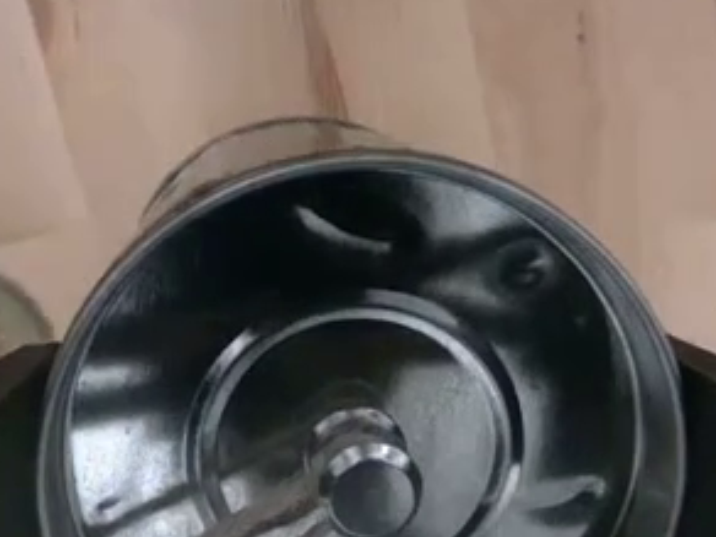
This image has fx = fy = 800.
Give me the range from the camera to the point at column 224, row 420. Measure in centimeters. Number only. 9.6
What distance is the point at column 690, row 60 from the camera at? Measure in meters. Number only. 0.266
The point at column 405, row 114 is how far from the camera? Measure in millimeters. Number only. 266
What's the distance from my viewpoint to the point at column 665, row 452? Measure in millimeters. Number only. 99
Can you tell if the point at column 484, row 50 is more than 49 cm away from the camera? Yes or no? no
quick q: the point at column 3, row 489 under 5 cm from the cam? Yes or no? no
